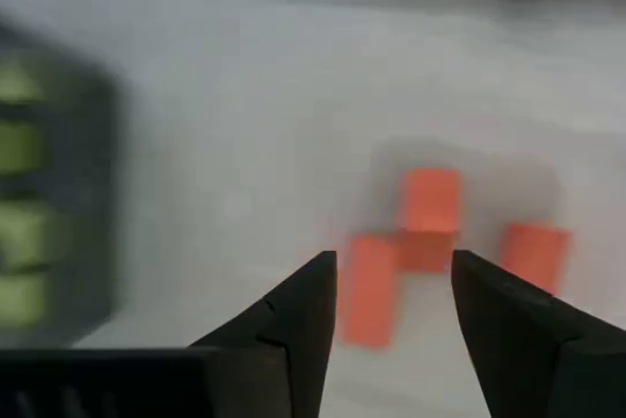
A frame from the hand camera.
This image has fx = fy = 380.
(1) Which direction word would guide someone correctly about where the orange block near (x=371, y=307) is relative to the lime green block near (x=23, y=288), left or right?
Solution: Right.
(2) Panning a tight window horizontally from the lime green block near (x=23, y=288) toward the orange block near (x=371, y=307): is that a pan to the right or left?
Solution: Right.
